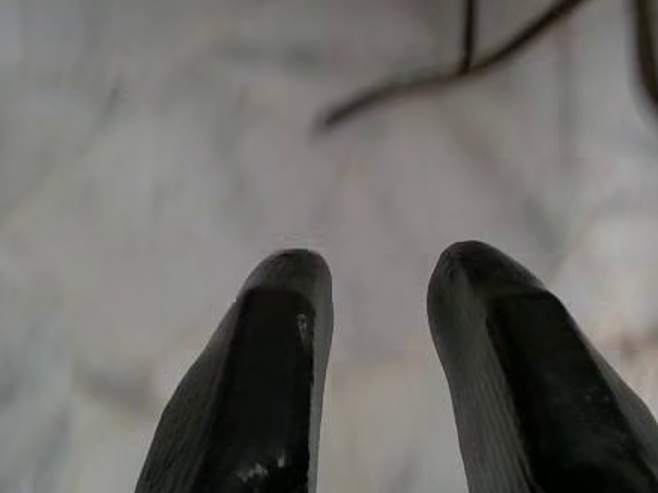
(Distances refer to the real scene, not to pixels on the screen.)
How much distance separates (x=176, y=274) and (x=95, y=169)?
0.206 metres

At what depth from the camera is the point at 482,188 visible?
0.866 meters

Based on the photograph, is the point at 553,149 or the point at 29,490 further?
the point at 553,149

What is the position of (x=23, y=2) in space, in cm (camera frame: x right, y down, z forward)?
(-50.6, -40.5, 100.4)

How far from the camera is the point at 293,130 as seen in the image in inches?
35.47

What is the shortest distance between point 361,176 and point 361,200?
39mm

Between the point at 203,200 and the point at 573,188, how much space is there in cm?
52.9

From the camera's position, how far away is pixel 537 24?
2.260ft

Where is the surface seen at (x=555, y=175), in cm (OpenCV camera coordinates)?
(33.0, -10.3, 88.0)

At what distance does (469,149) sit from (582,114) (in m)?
0.194

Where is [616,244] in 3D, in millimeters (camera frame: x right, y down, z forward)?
(402, -3, 843)

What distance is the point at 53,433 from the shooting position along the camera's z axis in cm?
76.7

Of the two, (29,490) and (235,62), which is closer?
(29,490)

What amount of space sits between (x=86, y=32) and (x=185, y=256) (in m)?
0.432

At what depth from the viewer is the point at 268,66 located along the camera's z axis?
94.9 centimetres

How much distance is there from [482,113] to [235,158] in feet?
1.242

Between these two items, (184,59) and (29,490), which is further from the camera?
(184,59)

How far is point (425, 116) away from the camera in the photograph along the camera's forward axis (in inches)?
35.98

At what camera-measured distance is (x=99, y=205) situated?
2.827 ft

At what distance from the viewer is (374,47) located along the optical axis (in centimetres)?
96.9

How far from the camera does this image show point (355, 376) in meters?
0.762
